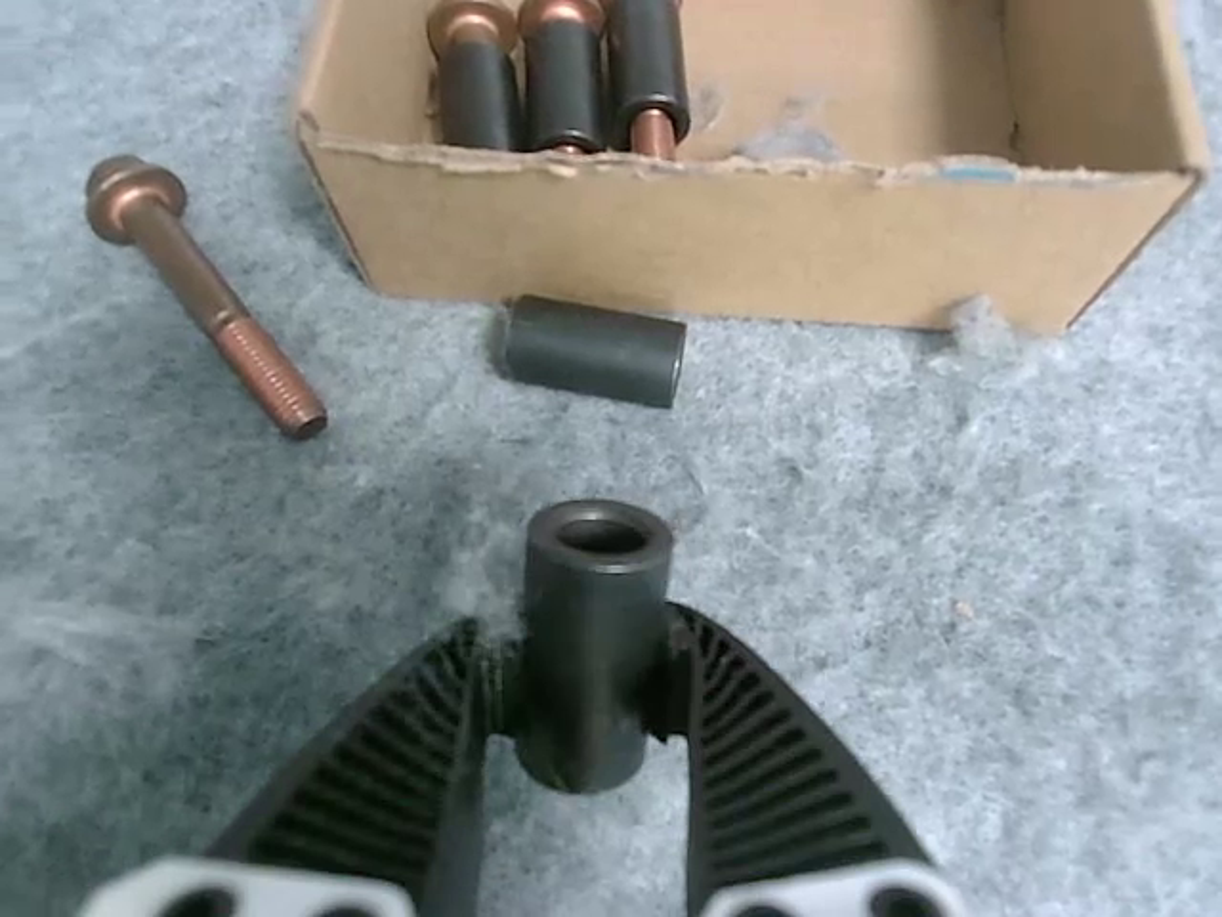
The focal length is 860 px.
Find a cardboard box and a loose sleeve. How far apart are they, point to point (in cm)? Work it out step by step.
Cardboard box: at (764, 239), depth ~ 15.8 cm
Loose sleeve: at (594, 352), depth ~ 16.6 cm
Difference across the image ~ 3.7 cm
Depth difference = 16.6 - 15.8 = 0.8 cm
Distance = sqrt(difference across the image**2 + depth difference**2) = sqrt(3.7**2 + 0.8**2) = 3.8 cm
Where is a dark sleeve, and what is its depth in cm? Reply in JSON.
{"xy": [596, 593], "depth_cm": 10.2}
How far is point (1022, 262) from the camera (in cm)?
16.1
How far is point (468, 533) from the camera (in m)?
0.163
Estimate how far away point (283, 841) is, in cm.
7.8
